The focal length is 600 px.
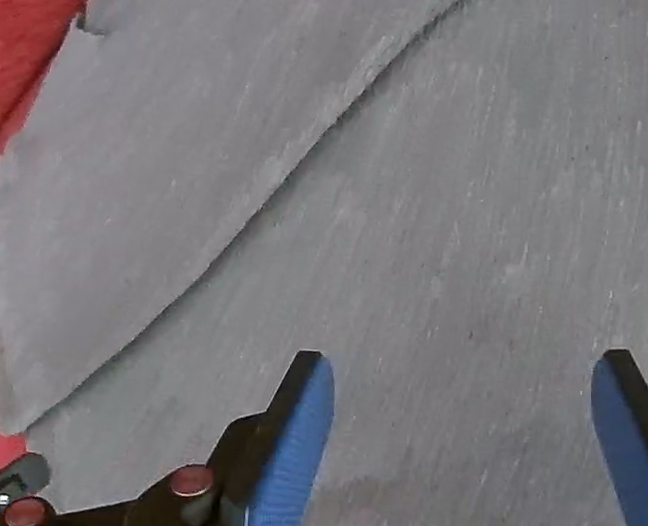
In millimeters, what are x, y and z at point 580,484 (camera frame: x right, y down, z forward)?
(67, 63, 145)

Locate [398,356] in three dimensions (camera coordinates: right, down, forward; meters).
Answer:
(0.022, 0.029, 0.183)

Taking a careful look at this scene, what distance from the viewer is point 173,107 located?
0.269m

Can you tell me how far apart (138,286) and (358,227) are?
0.125 m

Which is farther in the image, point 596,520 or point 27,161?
point 27,161

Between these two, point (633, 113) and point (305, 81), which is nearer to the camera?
point (633, 113)

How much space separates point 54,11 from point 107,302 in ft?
0.720

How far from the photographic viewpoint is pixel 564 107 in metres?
0.155

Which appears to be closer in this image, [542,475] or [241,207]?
[542,475]

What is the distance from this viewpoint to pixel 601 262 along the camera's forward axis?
0.481ft

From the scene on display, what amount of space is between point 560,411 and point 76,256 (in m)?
0.260

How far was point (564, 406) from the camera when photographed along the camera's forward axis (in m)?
0.150

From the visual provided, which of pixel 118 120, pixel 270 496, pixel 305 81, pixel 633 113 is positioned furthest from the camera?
pixel 118 120

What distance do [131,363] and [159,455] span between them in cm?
4.4

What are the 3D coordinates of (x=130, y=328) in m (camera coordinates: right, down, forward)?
(-0.092, 0.031, 0.271)

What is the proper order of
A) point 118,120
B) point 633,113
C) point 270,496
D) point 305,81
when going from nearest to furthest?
point 270,496, point 633,113, point 305,81, point 118,120

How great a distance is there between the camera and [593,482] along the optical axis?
143 mm

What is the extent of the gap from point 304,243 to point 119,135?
14.5 cm

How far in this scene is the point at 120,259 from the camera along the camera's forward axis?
0.925 ft

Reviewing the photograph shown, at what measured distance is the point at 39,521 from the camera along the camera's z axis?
79 mm

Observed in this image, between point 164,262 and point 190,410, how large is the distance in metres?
0.065

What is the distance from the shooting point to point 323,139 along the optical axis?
0.210m

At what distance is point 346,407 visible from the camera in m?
0.194
